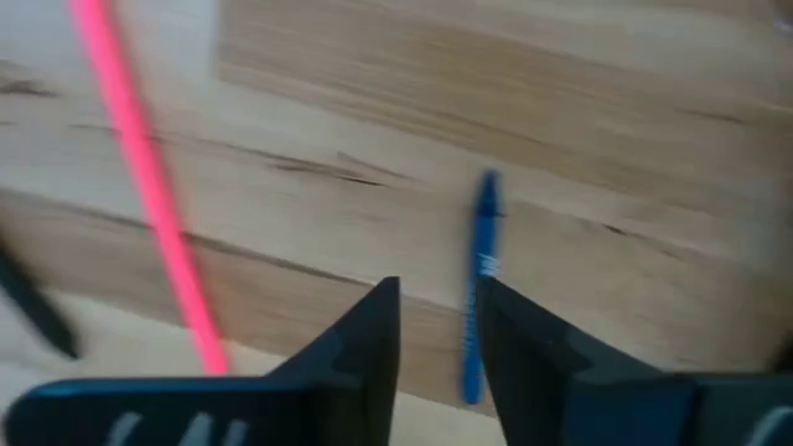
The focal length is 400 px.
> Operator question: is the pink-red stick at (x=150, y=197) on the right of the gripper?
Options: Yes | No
No
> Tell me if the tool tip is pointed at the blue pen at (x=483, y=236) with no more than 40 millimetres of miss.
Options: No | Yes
Yes
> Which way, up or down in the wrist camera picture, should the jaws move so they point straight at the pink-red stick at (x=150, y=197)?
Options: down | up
up
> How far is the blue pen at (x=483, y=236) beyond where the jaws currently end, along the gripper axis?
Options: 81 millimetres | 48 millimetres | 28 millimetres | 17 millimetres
28 millimetres
